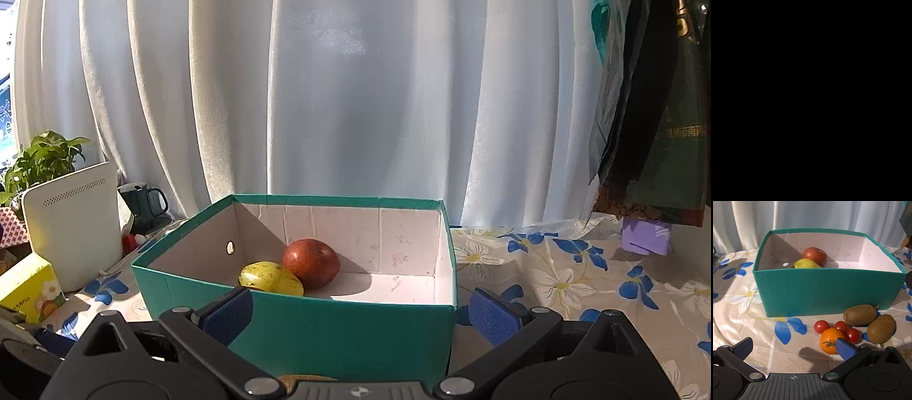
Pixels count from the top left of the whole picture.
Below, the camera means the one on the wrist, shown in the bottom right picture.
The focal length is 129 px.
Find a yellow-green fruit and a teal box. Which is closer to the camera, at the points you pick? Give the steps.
Yellow-green fruit: pixel (805, 264), depth ≈ 26.5 cm
Teal box: pixel (827, 290), depth ≈ 19.5 cm
Comparison: 19.5 < 26.5
Answer: teal box
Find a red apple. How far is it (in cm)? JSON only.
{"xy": [815, 255], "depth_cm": 30.4}
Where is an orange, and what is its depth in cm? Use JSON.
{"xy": [830, 341], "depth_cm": 17.8}
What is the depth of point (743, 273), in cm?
35.2
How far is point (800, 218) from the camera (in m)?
0.384
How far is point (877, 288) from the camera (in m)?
0.192
